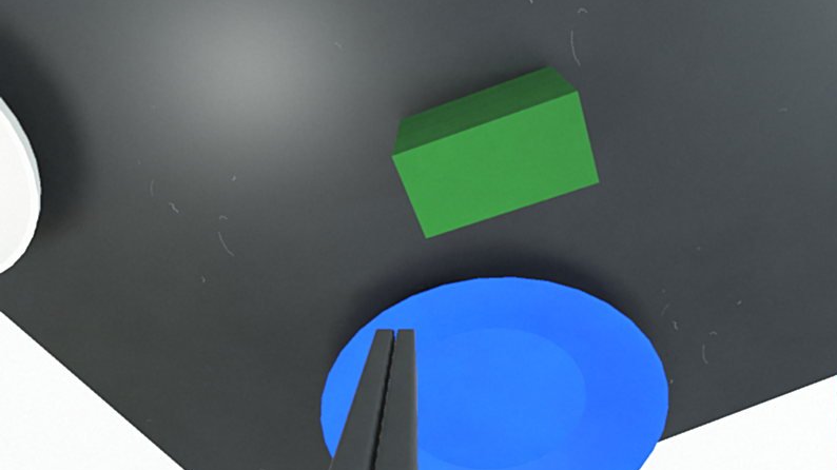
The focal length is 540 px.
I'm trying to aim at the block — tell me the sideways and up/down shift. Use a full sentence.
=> The planar move that aligns the end effector with the block is 1.2 inches right and 0.4 inches up.
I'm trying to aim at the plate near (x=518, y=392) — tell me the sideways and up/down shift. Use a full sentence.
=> The planar move that aligns the end effector with the plate near (x=518, y=392) is 2.2 inches right and 6.8 inches down.
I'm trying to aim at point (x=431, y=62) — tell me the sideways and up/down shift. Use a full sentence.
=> The planar move that aligns the end effector with point (x=431, y=62) is 0.1 inches right and 1.4 inches up.
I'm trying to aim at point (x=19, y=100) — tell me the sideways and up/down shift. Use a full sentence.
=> The planar move that aligns the end effector with point (x=19, y=100) is 8.0 inches left and 0.7 inches up.
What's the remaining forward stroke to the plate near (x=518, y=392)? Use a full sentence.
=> Counting only the direction the gripper points, the plate near (x=518, y=392) is ahead of the jaw tips by 6.5 inches.
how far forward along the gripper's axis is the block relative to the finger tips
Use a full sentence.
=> In the pointing direction, the distance still to close between the jaws and the block is 4.5 inches.
